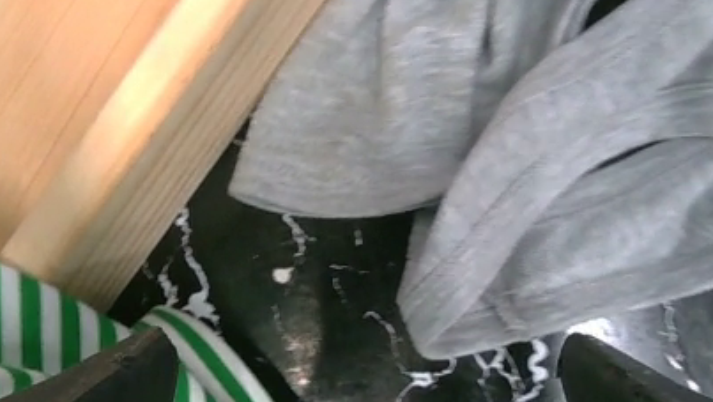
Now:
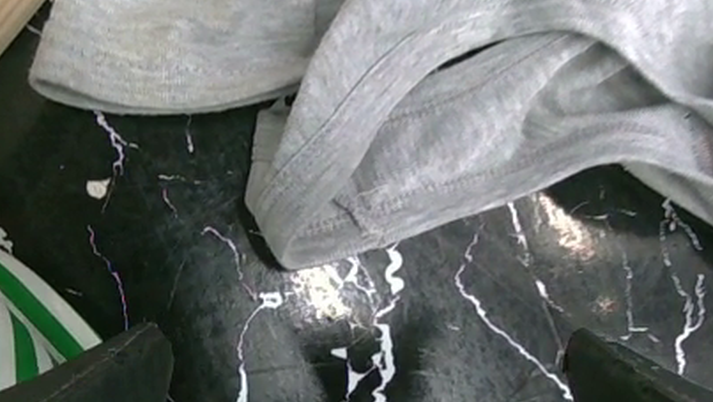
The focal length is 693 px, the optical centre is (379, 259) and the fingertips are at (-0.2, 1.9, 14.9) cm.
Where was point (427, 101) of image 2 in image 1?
[576, 204]
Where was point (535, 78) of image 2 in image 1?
[690, 184]
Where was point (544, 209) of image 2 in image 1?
[702, 311]
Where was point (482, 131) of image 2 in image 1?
[629, 237]
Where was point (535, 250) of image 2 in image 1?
[688, 350]
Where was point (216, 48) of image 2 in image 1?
[380, 158]
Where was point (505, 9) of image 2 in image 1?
[664, 111]
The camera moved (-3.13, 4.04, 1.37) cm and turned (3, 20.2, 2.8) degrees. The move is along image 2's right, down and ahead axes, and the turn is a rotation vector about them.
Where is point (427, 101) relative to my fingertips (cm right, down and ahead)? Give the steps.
Same point in image 1: (576, 204)
Lens distortion: small
Without the rotation = (576, 204) rotated by (-3, -20.2, -2.8) degrees = (324, 239)
Disparity in y = 239 - 101 = 138 px
Pixels from centre = 239 - 259 = -20 px
Depth = (focal length · move down - pixels from centre · move ahead) / disparity = (693 · 4.04 - (-20) · 1.37) / 138 = (2799.72 - (-27.4)) / 138 = 2827.12 / 138 = 20.5 cm
Right of the camera = (x - centre x) · depth / focal length = (427 - 379) · 20.5 / 693 = 1.4 cm
Down from the camera = (y - centre y) · depth / focal length = (101 - 259) · 20.5 / 693 = -4.7 cm
Offset = (right, down, depth) - fingertips = (1.4, -4.7, 20.5) - (-0.2, 1.9, 14.9) = (1.6, -6.6, 5.6) cm
Between the fingers? no
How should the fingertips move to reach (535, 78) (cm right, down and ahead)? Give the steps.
Same point in image 1: (690, 184)
Lens distortion: small
Without the rotation = (690, 184) rotated by (-3, -20.2, -2.8) degrees = (424, 218)
Disparity in y = 218 - 78 = 140 px
Pixels from centre = 218 - 259 = -41 px
Depth = (focal length · move down - pixels from centre · move ahead) / disparity = (693 · 4.04 - (-41) · 1.37) / 140 = (2799.72 - (-56.17)) / 140 = 2855.89 / 140 = 20.4 cm
Right of the camera = (x - centre x) · depth / focal length = (535 - 379) · 20.4 / 693 = 4.6 cm
Down from the camera = (y - centre y) · depth / focal length = (78 - 259) · 20.4 / 693 = -5.3 cm
Offset = (right, down, depth) - fingertips = (4.6, -5.3, 20.4) - (-0.2, 1.9, 14.9) = (4.8, -7.2, 5.5) cm
Between the fingers? no
